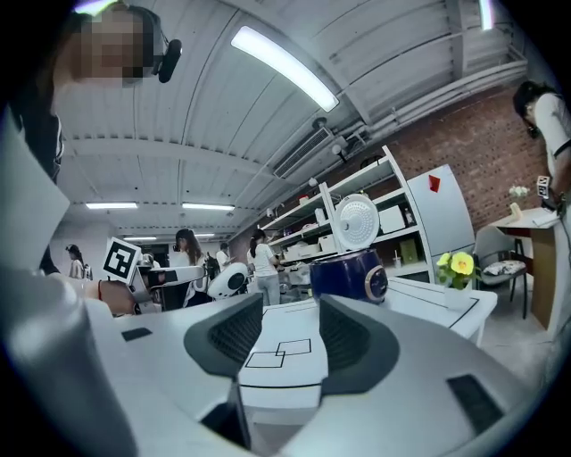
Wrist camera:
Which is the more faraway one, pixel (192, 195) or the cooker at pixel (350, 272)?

pixel (192, 195)

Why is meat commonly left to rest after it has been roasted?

Resting helps the meat to retain its juices when it is carved.

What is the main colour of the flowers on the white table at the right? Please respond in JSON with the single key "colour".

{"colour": "yellow"}

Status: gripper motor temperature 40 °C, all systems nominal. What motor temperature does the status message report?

The reported gripper motor temperature is 40 °C.

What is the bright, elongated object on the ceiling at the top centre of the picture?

It is a ceiling light.

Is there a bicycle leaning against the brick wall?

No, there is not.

